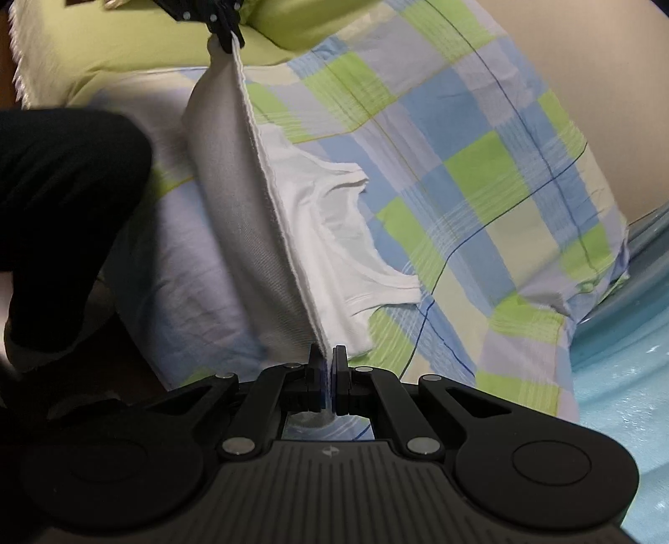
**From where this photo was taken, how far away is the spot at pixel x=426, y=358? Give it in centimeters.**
48.6 centimeters

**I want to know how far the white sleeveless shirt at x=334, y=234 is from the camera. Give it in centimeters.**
45.8 centimeters

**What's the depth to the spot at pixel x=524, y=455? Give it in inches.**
1.9 inches

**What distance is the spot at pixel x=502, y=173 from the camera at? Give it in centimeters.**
63.1 centimeters

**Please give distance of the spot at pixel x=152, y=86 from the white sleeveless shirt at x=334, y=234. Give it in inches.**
14.8 inches

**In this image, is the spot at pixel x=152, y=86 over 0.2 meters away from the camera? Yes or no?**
Yes

